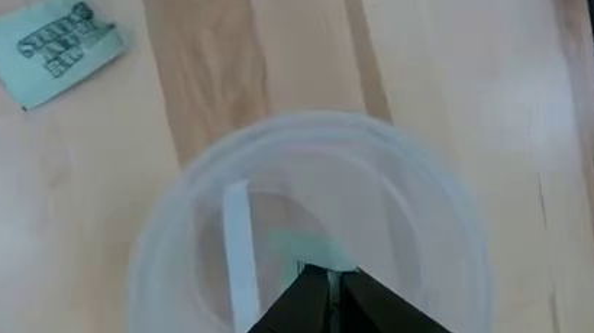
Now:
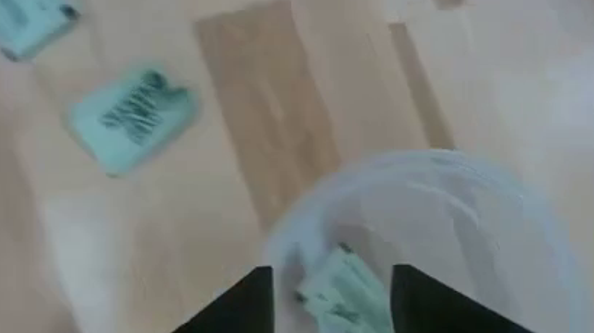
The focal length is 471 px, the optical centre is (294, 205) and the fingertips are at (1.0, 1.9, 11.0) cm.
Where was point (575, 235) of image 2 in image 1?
[499, 233]
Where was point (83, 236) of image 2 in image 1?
out of view
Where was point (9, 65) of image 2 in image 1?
out of view
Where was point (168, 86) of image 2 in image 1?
[97, 20]
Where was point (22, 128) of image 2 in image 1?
out of view
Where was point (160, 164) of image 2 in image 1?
[79, 103]
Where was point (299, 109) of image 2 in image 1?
[237, 65]
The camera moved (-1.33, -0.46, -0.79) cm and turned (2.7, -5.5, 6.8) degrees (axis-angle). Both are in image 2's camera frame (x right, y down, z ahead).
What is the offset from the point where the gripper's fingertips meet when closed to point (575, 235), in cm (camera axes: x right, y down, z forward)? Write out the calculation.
In image 1: (499, 233)
Lens distortion: small, but the parallax is too slight for a reliable depth
Estimated depth ≈ 24.0 cm
Right of the camera ≈ 14.5 cm
Down from the camera ≈ 1.5 cm
Offset = (right, down, depth) - fingertips = (14.5, 1.5, 24.0) - (1.0, 1.9, 11.0) = (13.5, -0.4, 13.0) cm
Is that point where the fingertips would close? no
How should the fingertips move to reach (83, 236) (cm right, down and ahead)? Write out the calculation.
In image 1: out of view, so can't triangulate
Estimated depth ≈ 20.0 cm
Right of the camera = (x - centre x) · depth / focal length = (83 - 294) · 20.0 / 471 = -9.0 cm
Down from the camera = (y - centre y) · depth / focal length = (236 - 205) · 20.0 / 471 = 1.3 cm
Offset = (right, down, depth) - fingertips = (-9.0, 1.3, 20.0) - (1.0, 1.9, 11.0) = (-10.0, -0.6, 9.0) cm
Is that point where the fingertips would close? no
